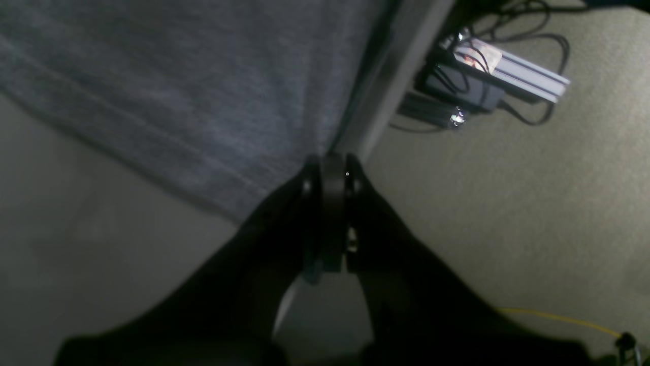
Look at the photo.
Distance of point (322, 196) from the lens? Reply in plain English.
Point (322, 196) is at a depth of 9.4 centimetres.

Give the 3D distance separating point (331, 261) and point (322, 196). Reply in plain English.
A string stretched from point (331, 261) to point (322, 196) would measure 2.5 centimetres.

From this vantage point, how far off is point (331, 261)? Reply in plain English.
From the viewpoint of this photo, point (331, 261) is 10.0 centimetres away.

